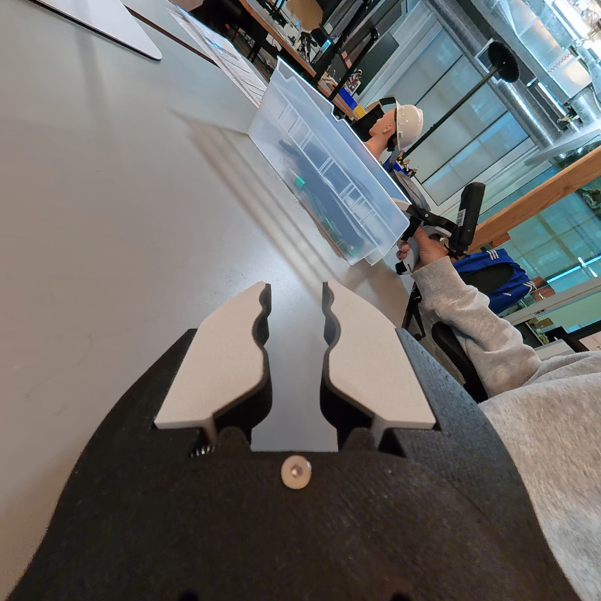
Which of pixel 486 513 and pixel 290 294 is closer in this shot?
pixel 486 513

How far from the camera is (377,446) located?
67mm

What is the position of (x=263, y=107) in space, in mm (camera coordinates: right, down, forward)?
(-54, -277, 362)

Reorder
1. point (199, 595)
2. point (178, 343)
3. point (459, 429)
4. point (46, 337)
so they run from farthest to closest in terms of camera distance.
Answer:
point (46, 337) > point (178, 343) > point (459, 429) > point (199, 595)

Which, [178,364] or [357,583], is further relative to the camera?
[178,364]

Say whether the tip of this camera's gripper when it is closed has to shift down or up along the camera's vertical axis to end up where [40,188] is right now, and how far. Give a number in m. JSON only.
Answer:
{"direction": "up", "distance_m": 0.053}

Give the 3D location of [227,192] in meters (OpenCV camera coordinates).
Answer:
(-0.077, -0.115, 0.267)

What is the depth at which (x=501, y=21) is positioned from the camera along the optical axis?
11.856 ft

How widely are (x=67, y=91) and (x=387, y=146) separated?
182.9 cm

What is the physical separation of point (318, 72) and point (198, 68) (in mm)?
846

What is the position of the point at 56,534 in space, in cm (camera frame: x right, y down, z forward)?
(-4.4, 4.2, 4.5)

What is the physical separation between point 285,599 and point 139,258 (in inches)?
6.77

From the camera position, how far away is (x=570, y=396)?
27.2 centimetres

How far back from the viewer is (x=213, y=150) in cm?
29.6

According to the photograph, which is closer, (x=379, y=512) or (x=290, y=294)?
(x=379, y=512)

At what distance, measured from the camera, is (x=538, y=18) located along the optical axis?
333.7 centimetres

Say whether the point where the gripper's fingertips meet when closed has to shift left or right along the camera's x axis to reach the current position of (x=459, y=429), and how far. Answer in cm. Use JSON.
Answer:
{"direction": "right", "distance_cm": 4.0}

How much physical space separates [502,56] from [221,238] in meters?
3.536

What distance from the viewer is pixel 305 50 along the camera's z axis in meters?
2.414

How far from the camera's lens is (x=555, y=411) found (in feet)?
0.878

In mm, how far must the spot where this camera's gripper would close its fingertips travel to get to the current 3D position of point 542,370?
465

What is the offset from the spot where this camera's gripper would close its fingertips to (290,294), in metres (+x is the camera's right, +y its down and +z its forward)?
(-0.008, 0.003, 0.102)

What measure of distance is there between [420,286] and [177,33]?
0.630 meters

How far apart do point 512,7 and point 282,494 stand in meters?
5.944

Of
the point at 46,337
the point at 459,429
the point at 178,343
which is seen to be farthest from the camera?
the point at 46,337

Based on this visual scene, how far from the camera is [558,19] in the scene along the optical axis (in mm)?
2937

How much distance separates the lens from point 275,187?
362 mm
